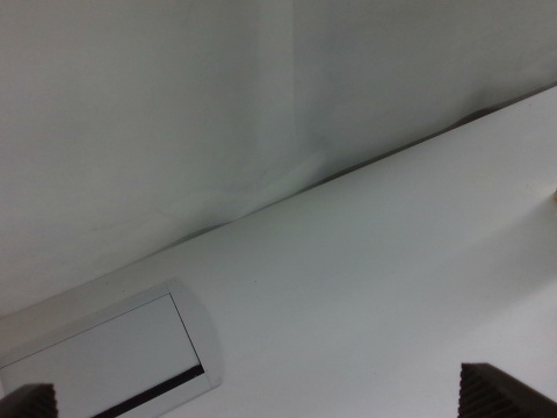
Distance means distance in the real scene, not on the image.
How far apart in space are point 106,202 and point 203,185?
89 millimetres

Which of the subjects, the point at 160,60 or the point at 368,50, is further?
the point at 368,50

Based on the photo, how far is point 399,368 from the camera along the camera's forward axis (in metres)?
0.415

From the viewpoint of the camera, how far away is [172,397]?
421 millimetres

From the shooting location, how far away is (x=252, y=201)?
21.39 inches

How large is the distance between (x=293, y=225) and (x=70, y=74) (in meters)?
0.249

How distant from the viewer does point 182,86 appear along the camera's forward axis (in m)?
0.405

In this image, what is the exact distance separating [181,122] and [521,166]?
0.336 m

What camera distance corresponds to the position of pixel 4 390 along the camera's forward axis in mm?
440

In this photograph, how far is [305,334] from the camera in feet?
1.459

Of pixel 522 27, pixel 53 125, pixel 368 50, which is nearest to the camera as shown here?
pixel 53 125

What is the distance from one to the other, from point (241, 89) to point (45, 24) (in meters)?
0.156

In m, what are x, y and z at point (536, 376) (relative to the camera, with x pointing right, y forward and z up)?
(0.196, 0.396, -0.127)

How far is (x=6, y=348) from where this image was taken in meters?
0.466

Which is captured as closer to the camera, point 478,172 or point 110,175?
point 110,175

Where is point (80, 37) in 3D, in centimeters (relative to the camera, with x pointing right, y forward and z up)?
(-12.8, 34.4, 11.1)

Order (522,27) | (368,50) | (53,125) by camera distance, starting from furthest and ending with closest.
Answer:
(522,27), (368,50), (53,125)

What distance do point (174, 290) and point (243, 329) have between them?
8.0cm

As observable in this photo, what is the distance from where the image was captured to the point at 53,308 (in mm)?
491

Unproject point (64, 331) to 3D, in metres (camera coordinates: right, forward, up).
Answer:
(-0.191, 0.475, -0.110)

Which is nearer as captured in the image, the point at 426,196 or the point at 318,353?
the point at 318,353

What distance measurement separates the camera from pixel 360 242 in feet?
1.631

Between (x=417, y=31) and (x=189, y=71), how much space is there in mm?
232
